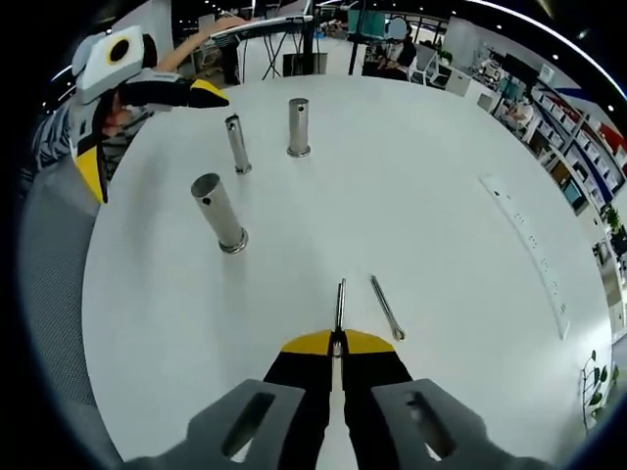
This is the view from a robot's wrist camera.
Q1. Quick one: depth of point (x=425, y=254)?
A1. Roughly 0.17 m.

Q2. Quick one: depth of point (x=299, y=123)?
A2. Roughly 0.19 m.

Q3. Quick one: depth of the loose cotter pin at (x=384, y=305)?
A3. Roughly 0.15 m.

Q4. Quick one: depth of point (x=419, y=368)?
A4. Roughly 0.12 m.

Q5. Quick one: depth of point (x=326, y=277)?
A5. Roughly 0.16 m.

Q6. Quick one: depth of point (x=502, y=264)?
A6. Roughly 0.18 m.

